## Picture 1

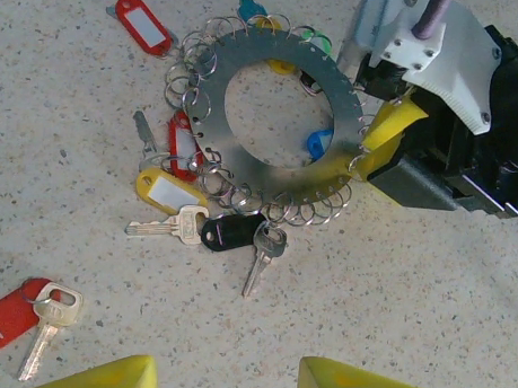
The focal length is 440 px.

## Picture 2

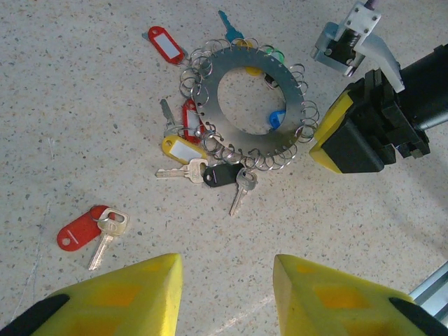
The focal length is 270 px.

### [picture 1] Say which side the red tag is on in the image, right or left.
left

